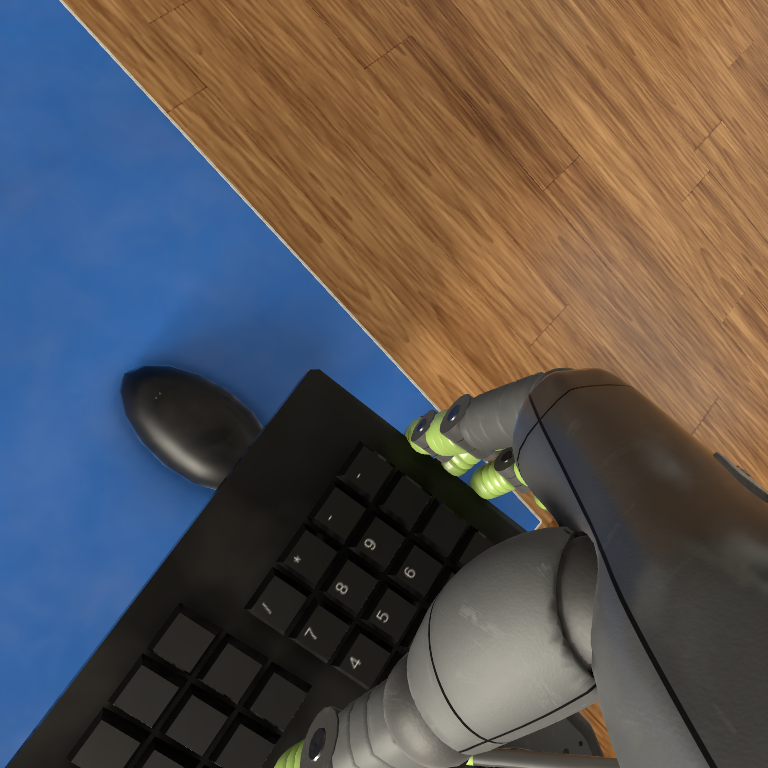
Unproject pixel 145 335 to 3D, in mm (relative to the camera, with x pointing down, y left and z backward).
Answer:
(-32, 157, -371)

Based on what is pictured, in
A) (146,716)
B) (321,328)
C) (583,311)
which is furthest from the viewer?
(583,311)

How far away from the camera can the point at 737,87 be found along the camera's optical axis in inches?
66.80

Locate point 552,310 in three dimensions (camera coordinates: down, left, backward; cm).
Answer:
(-17.9, -41.1, -137.4)

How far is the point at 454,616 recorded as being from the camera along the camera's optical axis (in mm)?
101

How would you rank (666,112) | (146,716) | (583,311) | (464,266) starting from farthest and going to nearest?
(666,112) → (583,311) → (464,266) → (146,716)

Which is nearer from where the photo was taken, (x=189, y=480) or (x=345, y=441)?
(x=345, y=441)

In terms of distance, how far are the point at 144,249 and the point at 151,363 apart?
78 mm

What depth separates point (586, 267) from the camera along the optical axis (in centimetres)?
142.5

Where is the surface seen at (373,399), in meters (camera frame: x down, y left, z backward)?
(0.011, 0.008, -0.413)

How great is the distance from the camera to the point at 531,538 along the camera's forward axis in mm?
99

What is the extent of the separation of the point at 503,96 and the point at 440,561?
4.842 ft

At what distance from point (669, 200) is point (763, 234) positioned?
1.115ft

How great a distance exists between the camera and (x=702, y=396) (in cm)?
147.7

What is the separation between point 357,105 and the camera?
129.4 cm

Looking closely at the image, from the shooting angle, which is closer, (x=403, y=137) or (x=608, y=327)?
(x=403, y=137)

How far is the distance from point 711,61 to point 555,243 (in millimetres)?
864

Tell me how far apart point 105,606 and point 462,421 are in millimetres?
284

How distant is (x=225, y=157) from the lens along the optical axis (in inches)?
46.50

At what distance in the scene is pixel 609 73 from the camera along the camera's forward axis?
154.7 centimetres

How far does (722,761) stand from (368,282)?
3.965ft

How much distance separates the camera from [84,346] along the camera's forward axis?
1.178 feet

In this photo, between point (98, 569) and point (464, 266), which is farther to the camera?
point (464, 266)
